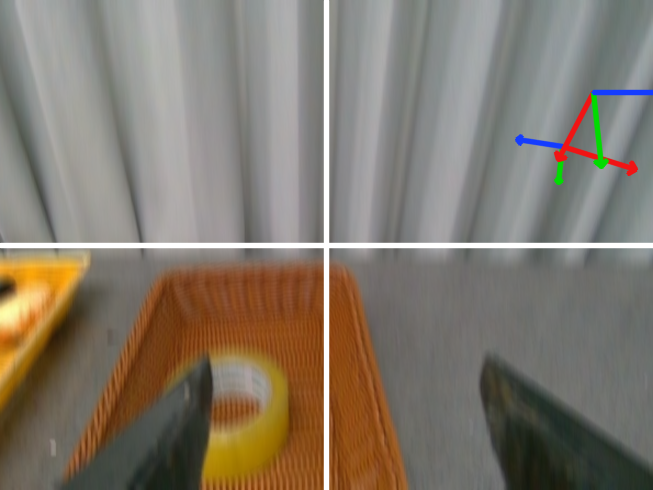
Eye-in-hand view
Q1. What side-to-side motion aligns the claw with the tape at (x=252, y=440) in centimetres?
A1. Around 5 cm to the left.

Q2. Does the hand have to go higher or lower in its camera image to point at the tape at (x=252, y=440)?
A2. Camera frame says down.

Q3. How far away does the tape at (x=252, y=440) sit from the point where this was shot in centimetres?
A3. Maybe 34 cm.

